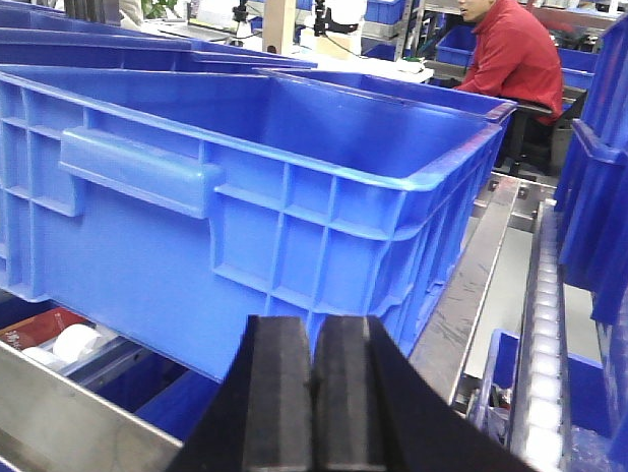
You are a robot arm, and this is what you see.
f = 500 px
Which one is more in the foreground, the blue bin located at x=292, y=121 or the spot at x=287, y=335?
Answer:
The nearer one is the spot at x=287, y=335.
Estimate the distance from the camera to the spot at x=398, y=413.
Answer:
That's 7.8 cm.
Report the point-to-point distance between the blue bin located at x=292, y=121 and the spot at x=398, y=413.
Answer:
Best guess: 63.1 cm.
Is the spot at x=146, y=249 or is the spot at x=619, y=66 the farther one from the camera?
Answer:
The more distant is the spot at x=619, y=66.
